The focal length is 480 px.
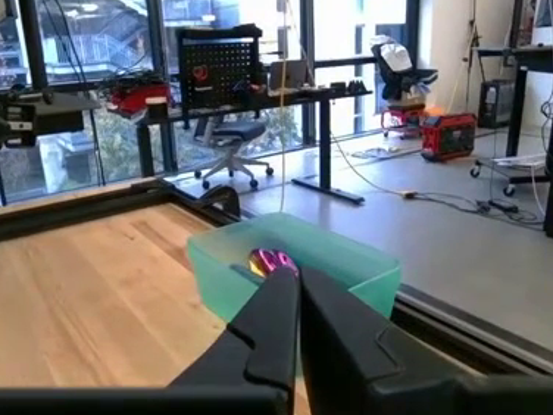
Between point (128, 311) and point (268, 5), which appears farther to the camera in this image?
point (268, 5)

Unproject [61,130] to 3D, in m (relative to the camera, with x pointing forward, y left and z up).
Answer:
(1.064, 0.493, 0.177)

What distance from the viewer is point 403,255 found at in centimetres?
261.1

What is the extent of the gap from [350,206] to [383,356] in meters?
3.332

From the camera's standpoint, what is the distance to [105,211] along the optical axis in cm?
76.1

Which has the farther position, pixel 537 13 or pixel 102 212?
pixel 537 13

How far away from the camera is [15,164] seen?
3.324m

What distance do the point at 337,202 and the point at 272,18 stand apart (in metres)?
1.701

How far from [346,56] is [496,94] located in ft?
5.064

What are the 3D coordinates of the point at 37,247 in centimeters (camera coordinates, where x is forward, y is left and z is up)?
(64.5, 33.2, -5.6)

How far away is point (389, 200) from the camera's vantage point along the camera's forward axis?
346.5 cm

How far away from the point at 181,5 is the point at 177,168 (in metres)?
1.297

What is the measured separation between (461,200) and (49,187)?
2981mm

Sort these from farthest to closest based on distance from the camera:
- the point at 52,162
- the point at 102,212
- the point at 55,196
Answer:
the point at 52,162
the point at 55,196
the point at 102,212

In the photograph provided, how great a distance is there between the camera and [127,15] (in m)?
3.368

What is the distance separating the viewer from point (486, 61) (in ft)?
16.190

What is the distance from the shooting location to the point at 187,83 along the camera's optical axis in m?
2.384

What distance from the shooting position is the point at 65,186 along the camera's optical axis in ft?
11.628

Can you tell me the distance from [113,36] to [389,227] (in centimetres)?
232.0

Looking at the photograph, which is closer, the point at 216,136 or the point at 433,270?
the point at 433,270

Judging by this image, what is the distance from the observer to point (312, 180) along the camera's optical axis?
13.042ft

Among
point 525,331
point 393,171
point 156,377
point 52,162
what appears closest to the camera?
point 156,377

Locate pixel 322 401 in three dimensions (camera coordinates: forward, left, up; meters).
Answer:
(0.081, -0.008, -0.033)
